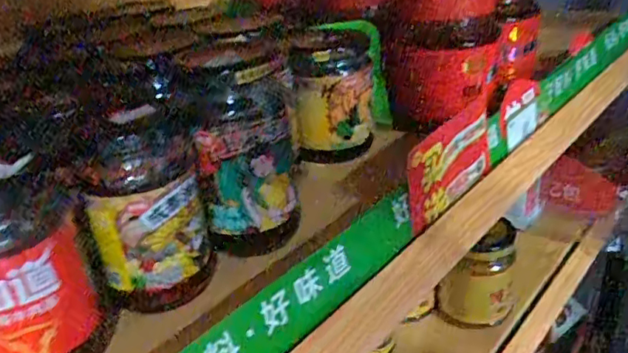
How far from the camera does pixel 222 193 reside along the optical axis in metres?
0.311

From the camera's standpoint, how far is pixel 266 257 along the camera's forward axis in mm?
337

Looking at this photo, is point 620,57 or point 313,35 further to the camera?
point 620,57

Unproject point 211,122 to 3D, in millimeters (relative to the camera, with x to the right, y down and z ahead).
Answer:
(-53, -28, 292)

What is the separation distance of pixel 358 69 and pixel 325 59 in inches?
1.10

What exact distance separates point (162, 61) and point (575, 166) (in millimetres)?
557

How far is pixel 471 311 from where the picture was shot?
22.19 inches

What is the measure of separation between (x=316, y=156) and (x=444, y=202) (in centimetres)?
10.8

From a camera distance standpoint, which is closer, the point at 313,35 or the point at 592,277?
the point at 313,35

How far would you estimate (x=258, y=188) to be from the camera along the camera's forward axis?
0.311 m

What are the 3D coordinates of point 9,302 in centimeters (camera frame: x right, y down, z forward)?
(-12.3, 5.1, 22.8)

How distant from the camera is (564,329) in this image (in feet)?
2.561

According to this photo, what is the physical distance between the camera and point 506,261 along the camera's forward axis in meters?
0.543

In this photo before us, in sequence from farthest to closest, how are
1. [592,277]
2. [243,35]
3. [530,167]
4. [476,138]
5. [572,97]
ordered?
[592,277], [572,97], [530,167], [476,138], [243,35]

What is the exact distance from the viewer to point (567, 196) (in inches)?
28.87

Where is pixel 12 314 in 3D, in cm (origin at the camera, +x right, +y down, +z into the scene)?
(-12.3, 5.6, 23.1)

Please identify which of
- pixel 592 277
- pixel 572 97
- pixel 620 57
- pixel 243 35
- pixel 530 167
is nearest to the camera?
pixel 243 35

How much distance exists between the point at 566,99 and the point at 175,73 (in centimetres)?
39.3

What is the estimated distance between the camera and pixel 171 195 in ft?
0.888

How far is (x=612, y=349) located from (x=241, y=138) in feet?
2.283

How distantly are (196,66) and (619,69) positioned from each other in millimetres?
519

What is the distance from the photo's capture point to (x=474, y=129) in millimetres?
395
